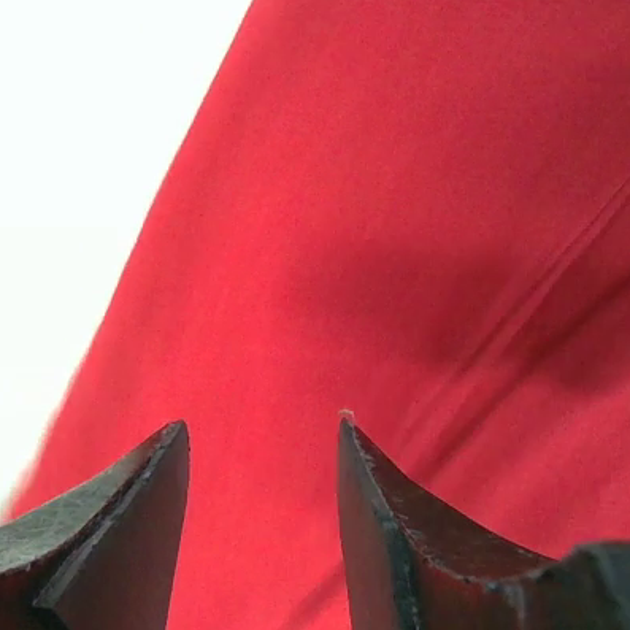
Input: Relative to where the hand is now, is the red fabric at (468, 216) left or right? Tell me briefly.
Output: Measured against the claw, the red fabric at (468, 216) lies right.
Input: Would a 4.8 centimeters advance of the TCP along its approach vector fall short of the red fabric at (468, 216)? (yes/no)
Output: yes
